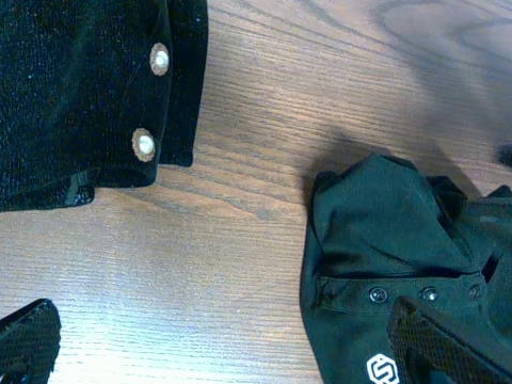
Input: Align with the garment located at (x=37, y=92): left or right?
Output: left
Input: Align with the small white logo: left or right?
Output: right
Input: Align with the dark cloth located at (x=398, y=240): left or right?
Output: right
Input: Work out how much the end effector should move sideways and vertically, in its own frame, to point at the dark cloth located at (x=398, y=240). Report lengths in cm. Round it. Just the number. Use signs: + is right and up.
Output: 15, -9
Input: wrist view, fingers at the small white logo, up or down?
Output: down
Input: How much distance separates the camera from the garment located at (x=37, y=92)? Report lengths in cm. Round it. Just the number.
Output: 25
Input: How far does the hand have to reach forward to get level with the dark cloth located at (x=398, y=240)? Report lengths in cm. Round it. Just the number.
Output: 17
